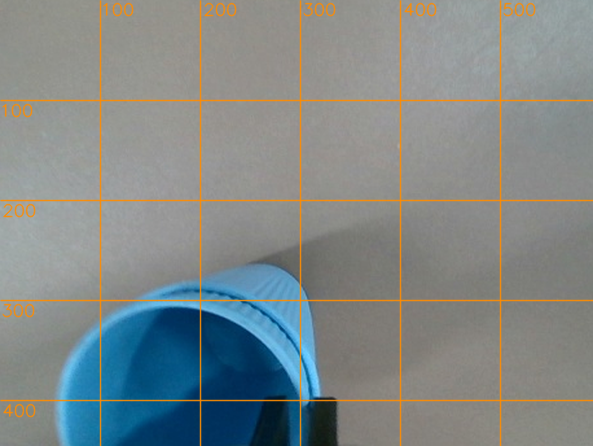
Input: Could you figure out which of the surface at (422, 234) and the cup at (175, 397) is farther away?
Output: the surface at (422, 234)
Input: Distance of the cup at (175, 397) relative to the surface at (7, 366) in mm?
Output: 142 mm
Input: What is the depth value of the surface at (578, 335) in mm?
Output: 262 mm
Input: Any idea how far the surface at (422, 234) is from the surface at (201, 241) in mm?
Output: 119 mm
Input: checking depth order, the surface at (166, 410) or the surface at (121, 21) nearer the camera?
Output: the surface at (166, 410)
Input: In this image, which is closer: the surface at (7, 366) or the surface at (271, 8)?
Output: the surface at (271, 8)
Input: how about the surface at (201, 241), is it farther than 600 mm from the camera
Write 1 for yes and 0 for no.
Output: 0
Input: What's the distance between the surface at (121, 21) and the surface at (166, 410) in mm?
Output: 193 mm
